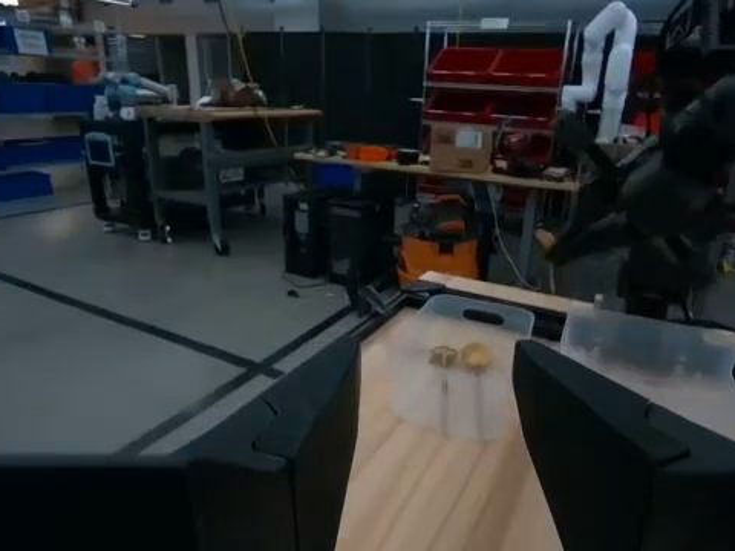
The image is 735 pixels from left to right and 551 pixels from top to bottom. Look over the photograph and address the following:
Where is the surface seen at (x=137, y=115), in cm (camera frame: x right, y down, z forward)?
(-163.6, -114.0, 364.0)

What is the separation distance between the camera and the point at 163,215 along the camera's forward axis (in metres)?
3.900

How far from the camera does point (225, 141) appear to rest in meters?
3.818

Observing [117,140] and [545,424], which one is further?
[117,140]

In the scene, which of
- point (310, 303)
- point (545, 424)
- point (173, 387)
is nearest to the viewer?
point (545, 424)

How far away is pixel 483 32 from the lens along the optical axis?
4045 millimetres

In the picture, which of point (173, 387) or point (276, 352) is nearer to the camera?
point (173, 387)

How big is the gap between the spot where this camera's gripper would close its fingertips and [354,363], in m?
0.025

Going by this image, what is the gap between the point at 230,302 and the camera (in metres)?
2.898

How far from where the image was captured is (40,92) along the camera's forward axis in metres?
5.196

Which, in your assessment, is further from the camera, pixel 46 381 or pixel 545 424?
pixel 46 381

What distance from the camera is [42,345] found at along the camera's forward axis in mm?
2413

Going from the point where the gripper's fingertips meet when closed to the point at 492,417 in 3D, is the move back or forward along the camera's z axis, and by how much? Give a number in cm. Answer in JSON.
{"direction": "forward", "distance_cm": 44.1}

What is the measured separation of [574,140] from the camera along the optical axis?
1.256 feet

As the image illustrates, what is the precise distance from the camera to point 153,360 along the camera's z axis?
228.5 centimetres

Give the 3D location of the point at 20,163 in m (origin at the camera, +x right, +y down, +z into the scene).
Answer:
(-3.478, -1.131, 5.196)

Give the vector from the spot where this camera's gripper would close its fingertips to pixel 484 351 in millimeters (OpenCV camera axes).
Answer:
(143, 84, 561)

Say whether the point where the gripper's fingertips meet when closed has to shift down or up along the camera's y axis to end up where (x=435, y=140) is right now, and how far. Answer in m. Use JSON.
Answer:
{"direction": "up", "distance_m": 0.787}

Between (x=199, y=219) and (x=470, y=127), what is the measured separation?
246.7cm

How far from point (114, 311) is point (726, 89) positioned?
2958 mm

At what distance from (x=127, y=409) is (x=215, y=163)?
2084mm

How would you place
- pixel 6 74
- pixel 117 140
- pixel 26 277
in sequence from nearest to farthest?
pixel 26 277 → pixel 117 140 → pixel 6 74

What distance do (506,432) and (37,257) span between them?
385.2 centimetres

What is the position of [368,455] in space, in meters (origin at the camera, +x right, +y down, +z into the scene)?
(0.001, 0.180, 0.494)

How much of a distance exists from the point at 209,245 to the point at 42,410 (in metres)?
2.065

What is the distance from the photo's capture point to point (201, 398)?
6.619 ft

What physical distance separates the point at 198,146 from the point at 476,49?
2200 millimetres
